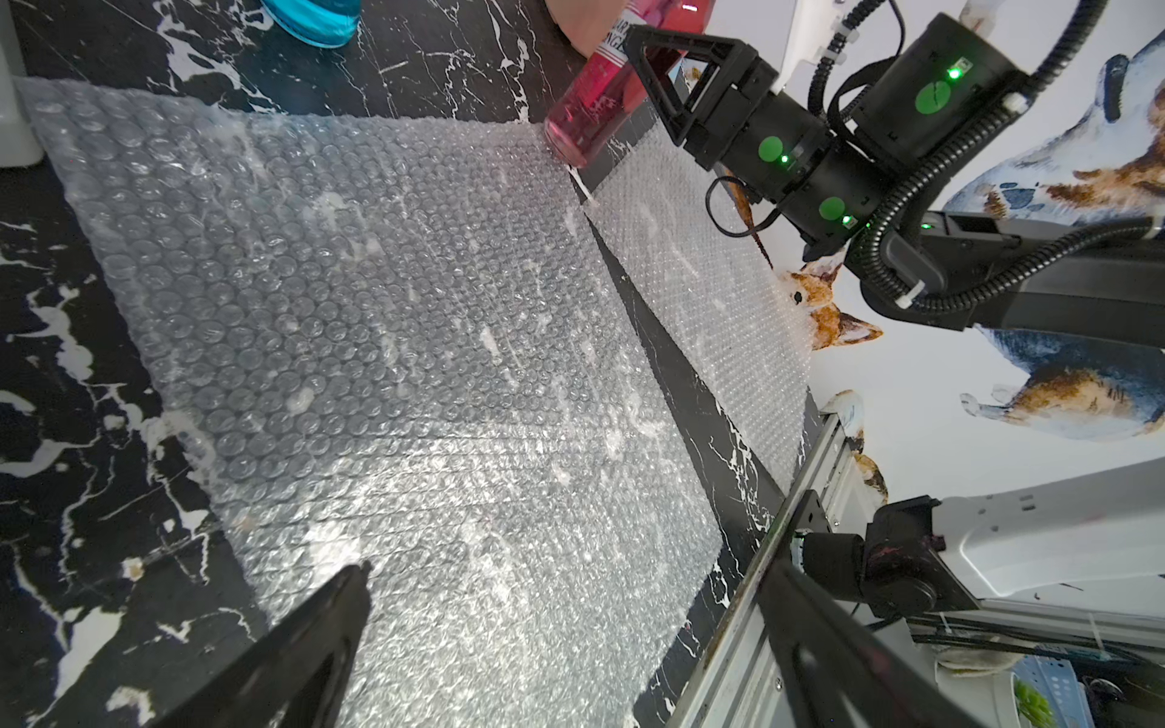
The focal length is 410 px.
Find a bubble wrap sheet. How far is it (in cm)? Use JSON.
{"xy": [358, 276], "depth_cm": 22.9}
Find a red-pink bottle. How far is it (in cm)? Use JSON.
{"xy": [604, 94], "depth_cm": 32.5}
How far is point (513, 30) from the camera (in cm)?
37.7
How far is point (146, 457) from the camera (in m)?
0.16
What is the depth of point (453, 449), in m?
0.24
